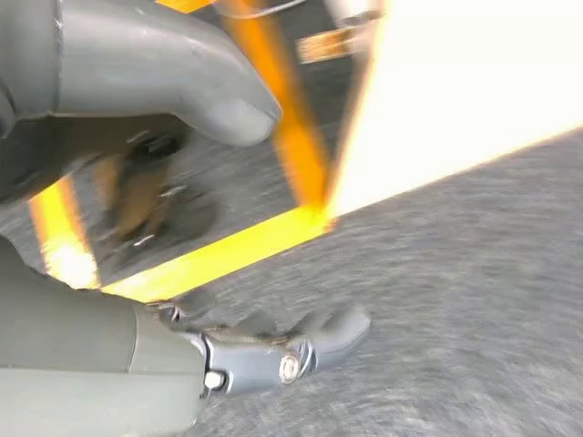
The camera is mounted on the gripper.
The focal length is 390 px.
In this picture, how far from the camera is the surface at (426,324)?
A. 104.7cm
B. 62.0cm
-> B.
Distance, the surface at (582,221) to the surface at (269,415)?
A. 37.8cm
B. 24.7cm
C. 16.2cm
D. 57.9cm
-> D.
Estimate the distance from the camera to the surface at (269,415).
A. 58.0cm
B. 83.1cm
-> A.
